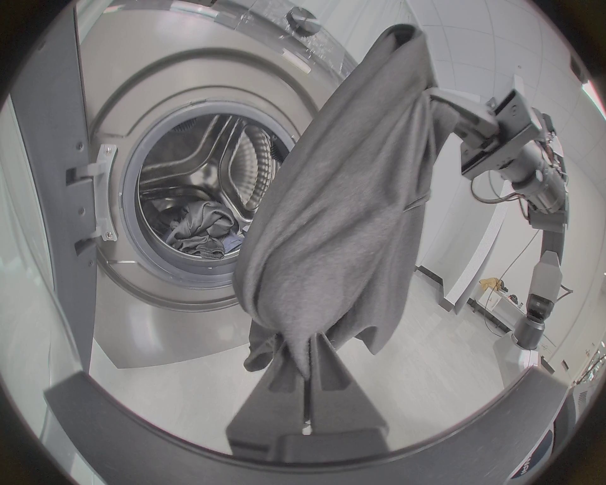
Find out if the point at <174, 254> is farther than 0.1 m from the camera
Yes
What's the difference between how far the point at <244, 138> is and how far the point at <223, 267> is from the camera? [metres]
0.125
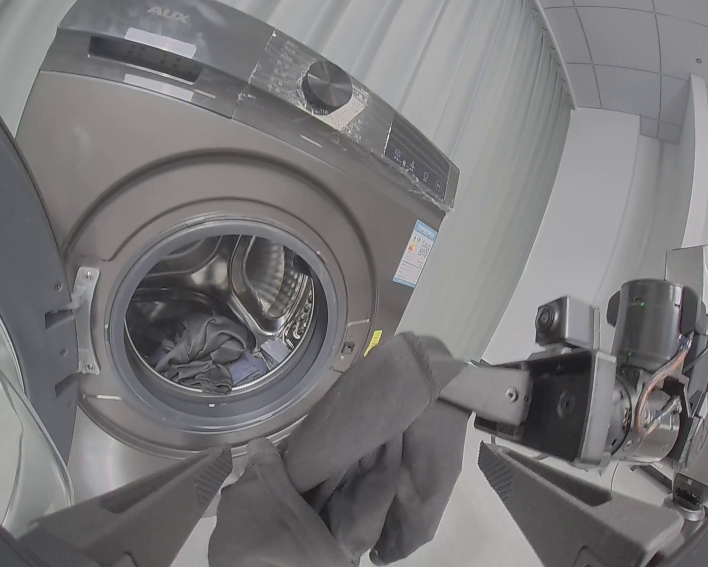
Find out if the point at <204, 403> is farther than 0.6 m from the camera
No
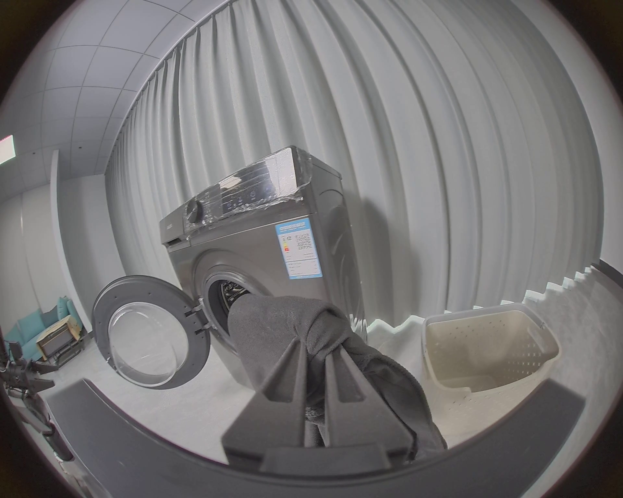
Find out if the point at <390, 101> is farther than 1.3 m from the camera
No
